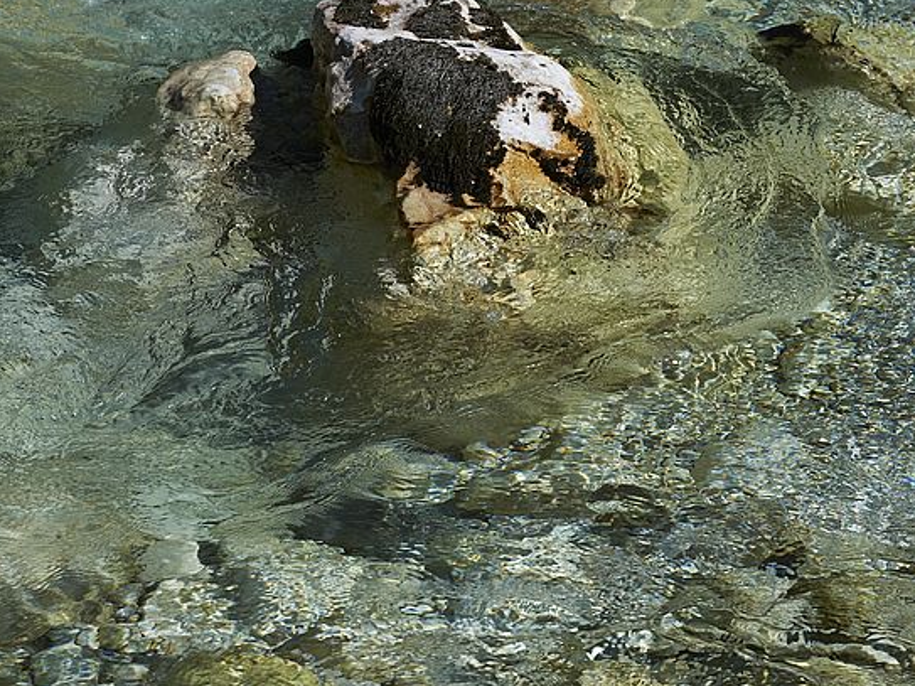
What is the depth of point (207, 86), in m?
4.602
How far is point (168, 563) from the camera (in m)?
2.988
